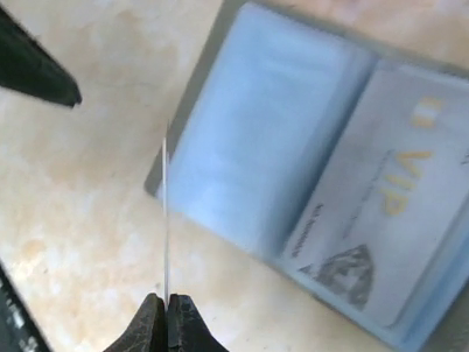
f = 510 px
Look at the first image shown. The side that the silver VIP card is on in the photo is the right.
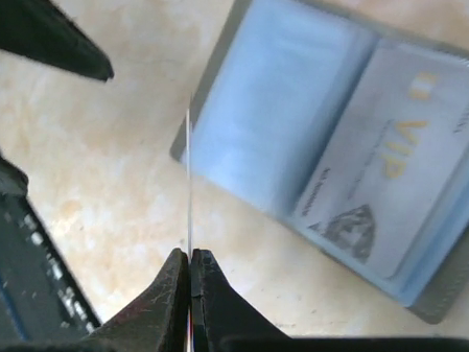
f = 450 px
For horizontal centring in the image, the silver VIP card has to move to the left.
